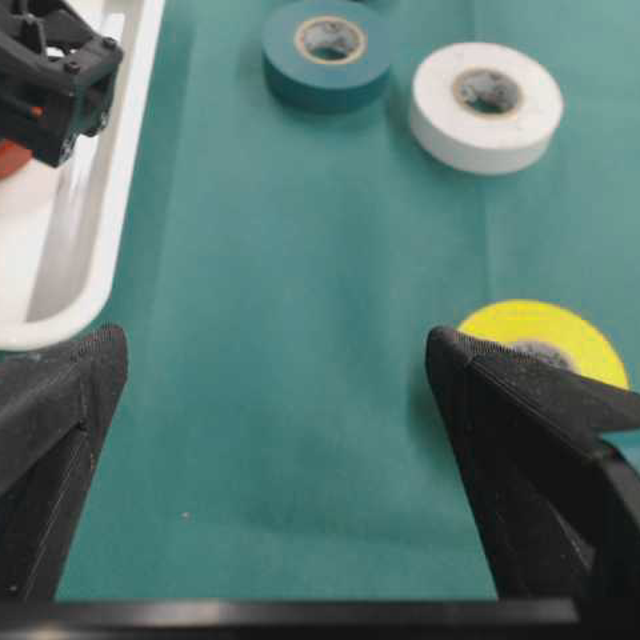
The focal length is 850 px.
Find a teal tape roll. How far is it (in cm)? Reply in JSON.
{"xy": [328, 59], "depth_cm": 46.2}
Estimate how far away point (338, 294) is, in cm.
38.4
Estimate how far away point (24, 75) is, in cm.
27.8
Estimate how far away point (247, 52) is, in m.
0.465
